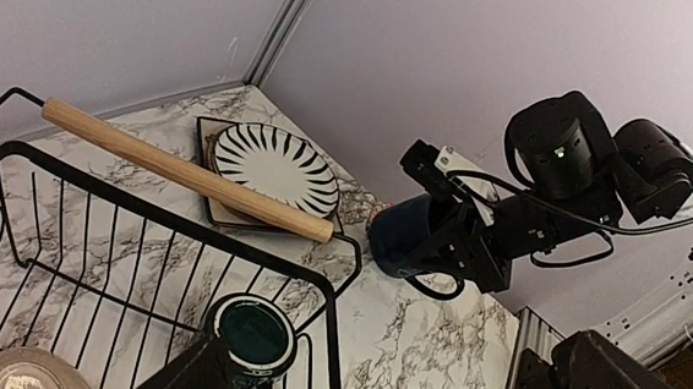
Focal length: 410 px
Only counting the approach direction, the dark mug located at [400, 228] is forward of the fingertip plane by 29 cm.
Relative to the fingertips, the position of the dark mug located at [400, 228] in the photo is higher.
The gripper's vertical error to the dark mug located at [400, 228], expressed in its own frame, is 17 cm down.
